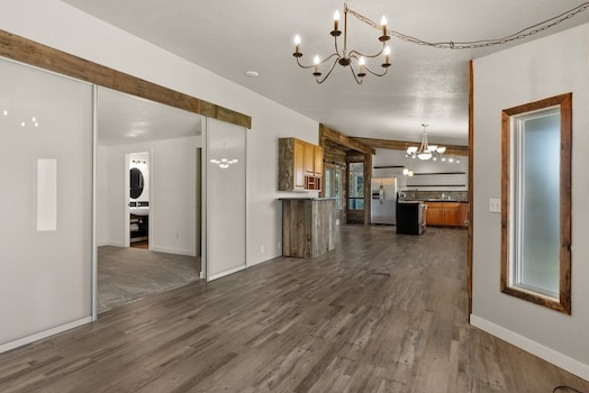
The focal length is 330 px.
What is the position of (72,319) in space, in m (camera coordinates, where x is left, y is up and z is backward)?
(2.02, -1.12, -2.91)

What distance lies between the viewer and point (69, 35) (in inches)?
112

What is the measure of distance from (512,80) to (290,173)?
148 inches

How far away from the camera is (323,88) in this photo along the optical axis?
5.10 meters

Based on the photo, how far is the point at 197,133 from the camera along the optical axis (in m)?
6.38

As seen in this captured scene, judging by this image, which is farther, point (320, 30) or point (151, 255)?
point (151, 255)

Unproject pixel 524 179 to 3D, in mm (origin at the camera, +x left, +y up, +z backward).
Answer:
(-2063, 157, -3057)

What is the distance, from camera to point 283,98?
19.0 feet

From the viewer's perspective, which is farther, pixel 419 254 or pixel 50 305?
pixel 419 254

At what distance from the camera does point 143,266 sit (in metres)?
5.47

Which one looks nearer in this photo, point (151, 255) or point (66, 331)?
point (66, 331)

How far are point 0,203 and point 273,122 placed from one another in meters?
4.36

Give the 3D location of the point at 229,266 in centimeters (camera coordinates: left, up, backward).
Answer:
(99, -107, -496)

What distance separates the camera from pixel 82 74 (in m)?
2.92

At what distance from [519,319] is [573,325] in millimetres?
421

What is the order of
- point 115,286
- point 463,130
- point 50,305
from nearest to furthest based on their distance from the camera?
point 50,305, point 115,286, point 463,130

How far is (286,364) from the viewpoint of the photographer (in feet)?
7.89

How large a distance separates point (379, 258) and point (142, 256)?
4619mm

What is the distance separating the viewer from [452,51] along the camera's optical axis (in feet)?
12.1

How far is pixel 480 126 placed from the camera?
337cm

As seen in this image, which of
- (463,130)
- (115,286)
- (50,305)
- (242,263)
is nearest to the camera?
(50,305)

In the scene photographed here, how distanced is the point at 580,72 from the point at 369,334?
2.66 meters

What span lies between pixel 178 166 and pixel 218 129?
2.58m
